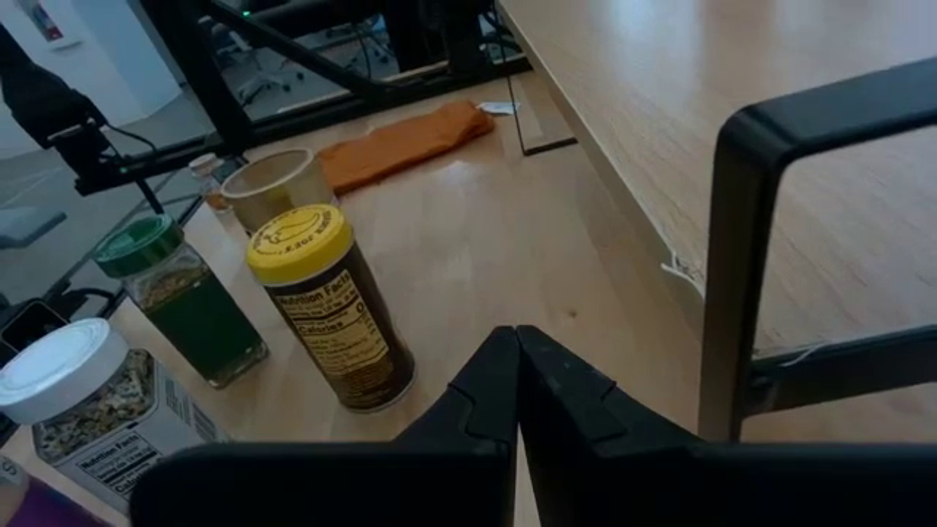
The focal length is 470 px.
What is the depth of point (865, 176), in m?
0.09
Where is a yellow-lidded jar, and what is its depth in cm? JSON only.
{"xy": [308, 264], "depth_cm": 20.8}
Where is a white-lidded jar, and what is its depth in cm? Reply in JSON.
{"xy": [106, 407], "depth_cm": 18.9}
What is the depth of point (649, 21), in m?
0.21
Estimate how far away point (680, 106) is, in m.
0.14
